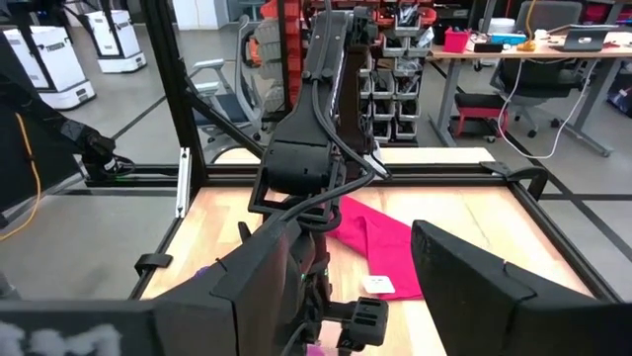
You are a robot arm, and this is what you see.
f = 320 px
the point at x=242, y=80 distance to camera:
232.2 cm
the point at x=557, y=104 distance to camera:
305.2 cm
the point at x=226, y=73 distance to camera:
290.4 cm
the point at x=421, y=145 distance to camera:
255.3 cm
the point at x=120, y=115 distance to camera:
322.0 cm
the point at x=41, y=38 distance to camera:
293.8 cm
